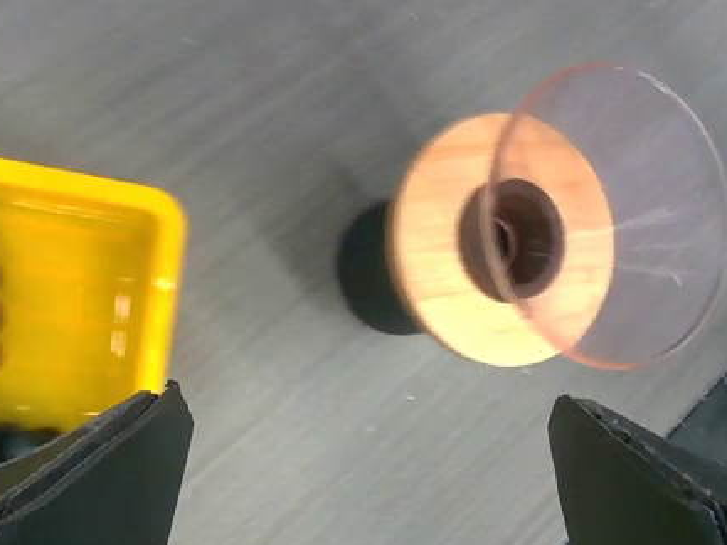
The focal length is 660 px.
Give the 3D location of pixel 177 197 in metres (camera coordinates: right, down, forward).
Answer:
(-0.111, -0.044, 0.402)

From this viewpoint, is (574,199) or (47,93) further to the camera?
(47,93)

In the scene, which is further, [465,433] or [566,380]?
[566,380]

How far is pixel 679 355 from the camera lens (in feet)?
1.742

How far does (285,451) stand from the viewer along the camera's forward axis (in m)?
0.414

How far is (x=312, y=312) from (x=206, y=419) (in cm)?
9.4

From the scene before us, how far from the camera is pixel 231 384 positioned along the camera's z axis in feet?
1.328

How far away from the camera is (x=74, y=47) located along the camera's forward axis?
388mm

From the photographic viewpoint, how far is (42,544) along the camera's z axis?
82 millimetres

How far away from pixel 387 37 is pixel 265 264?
0.176 metres

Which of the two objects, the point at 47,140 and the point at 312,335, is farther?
the point at 312,335

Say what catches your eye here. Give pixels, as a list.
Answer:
- dripper (667, 222)

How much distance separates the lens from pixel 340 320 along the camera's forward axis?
432 mm

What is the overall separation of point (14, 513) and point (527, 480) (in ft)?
1.462

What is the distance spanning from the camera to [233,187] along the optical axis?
1.357 feet

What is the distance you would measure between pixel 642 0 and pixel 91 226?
0.451 m

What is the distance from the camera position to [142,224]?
0.364 m

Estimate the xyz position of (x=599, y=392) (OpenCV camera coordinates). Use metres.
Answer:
(0.183, 0.093, 0.501)
